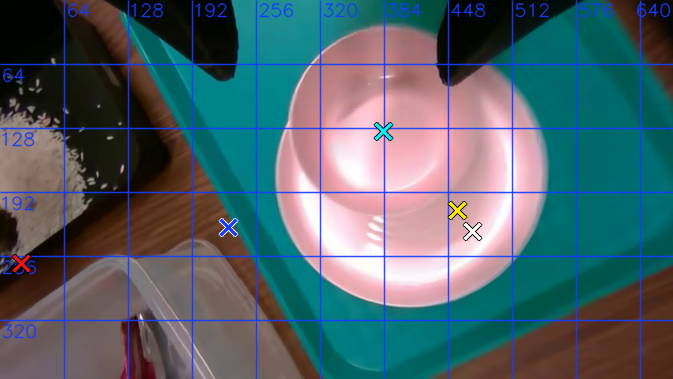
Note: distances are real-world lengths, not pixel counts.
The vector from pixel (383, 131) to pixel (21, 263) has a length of 368 millimetres.
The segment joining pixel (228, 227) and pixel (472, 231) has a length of 196 millimetres.
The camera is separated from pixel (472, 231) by 244 millimetres.
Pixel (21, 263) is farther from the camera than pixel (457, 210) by 79 millimetres.
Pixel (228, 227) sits 292 millimetres from the camera.
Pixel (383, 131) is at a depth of 259 millimetres.
